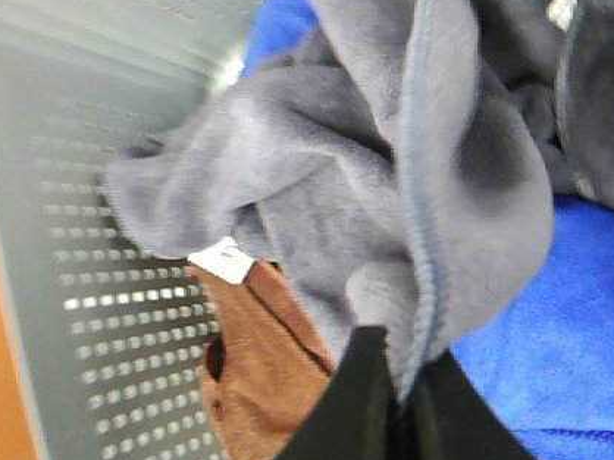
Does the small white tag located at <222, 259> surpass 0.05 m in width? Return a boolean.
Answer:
False
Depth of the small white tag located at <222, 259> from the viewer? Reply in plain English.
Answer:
Depth: 0.337 m.
